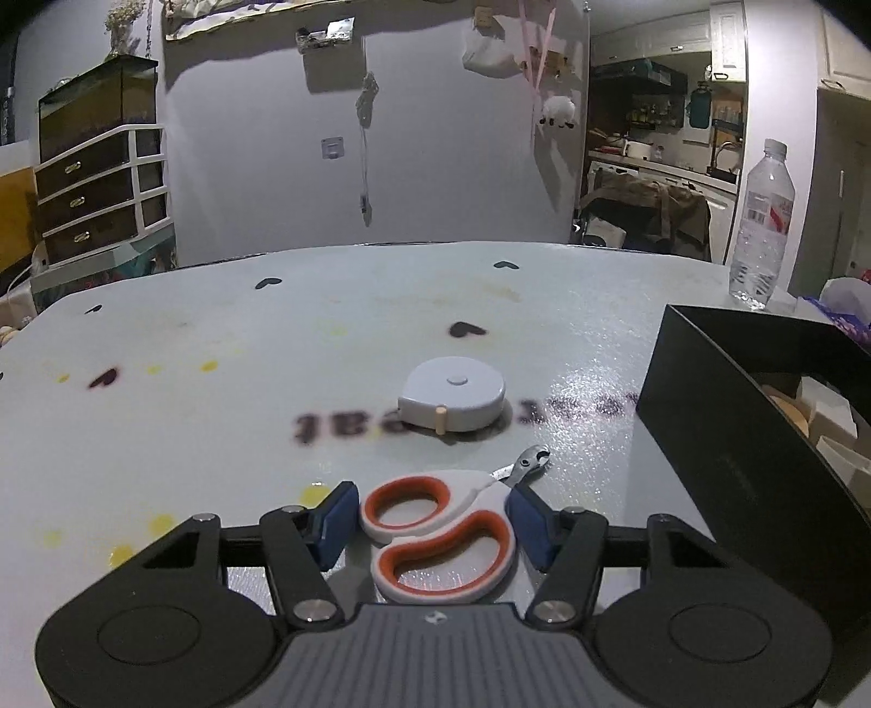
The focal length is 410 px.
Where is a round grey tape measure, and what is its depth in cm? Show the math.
Location: (451, 402)
Edges: (399, 394), (504, 394)
Apparent size = 504 - 399 = 105 px
Actual size ~ 5.3 cm
Depth = focal length * actual size / apparent size = 410 * 5.3 / 105 = 20.7 cm
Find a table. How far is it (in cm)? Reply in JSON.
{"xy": [217, 381], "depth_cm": 24.0}
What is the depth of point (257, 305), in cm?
33.9
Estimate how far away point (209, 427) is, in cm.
20.3
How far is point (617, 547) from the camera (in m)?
0.090
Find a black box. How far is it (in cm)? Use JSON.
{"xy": [730, 435], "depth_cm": 13.9}
